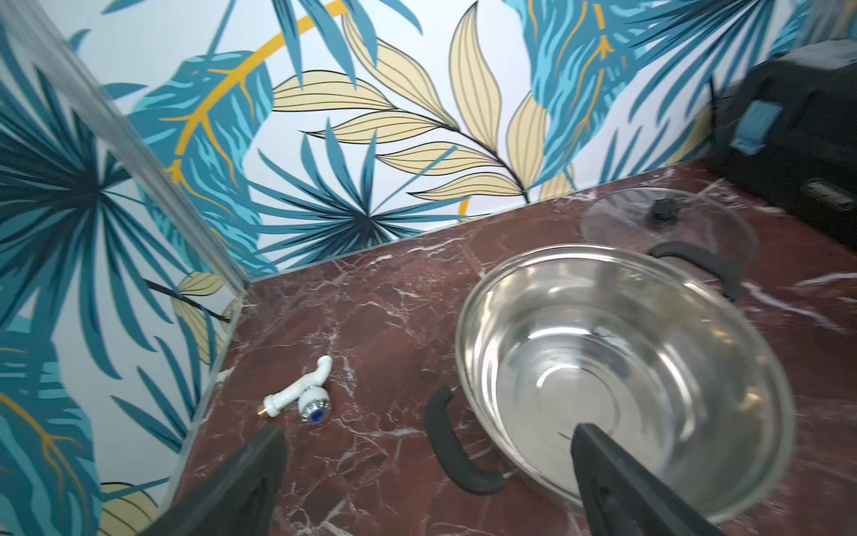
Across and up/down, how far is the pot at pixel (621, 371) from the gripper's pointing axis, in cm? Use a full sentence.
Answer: It's 23.9 centimeters right and 18.6 centimeters down in the gripper's frame.
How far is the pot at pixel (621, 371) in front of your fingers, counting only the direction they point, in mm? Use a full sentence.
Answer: The axial distance from the jaws to the pot at pixel (621, 371) is 213 millimeters.
